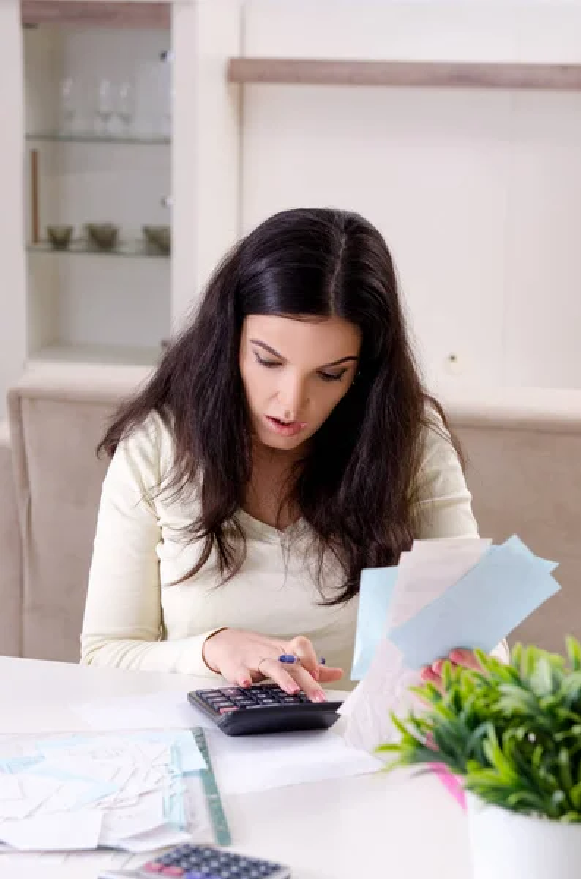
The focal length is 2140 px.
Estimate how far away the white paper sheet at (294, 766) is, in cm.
265.6
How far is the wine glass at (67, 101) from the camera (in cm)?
674.4
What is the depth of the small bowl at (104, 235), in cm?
674.4
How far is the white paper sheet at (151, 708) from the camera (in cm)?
287.5
